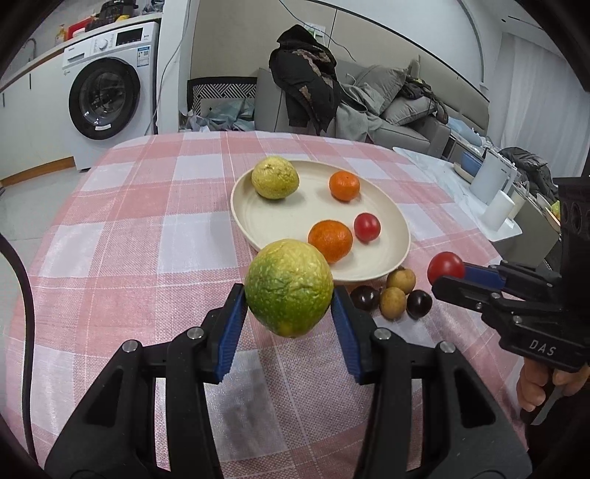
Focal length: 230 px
<question>Would shifting the yellow-green citrus a little to the left in the picture bring it closer to the red tomato @ (367, 227) there?</question>
<answer>no</answer>
<question>Turn the photo upside down with a half-turn. Is the yellow-green citrus then to the left or right of the red tomato @ (367, 227)?</question>
<answer>right</answer>
<question>Which side of the photo, top or bottom, should a crop start from so that the yellow-green citrus disappears before the green-yellow citrus fruit @ (288, 288)?</question>
<answer>top</answer>
